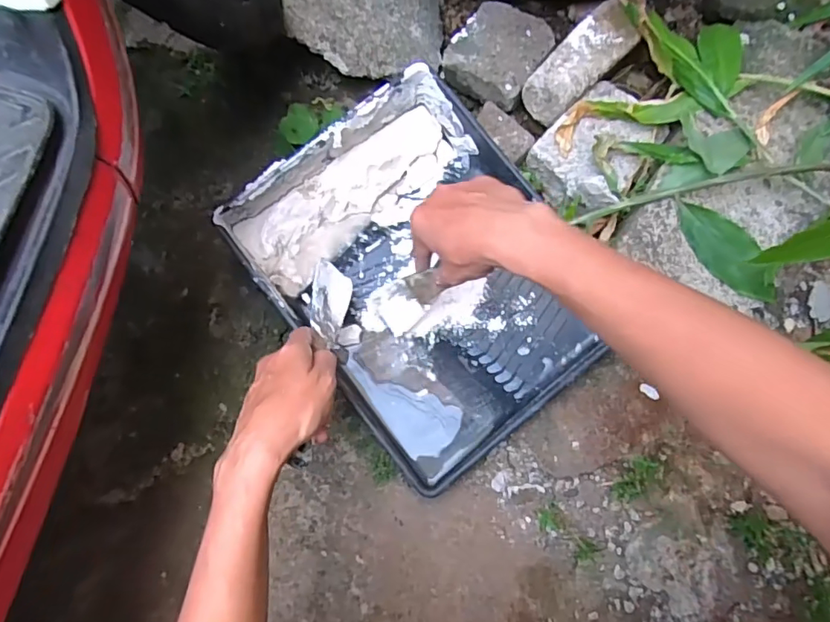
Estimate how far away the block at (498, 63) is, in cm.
65.6
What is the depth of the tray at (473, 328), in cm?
54.5
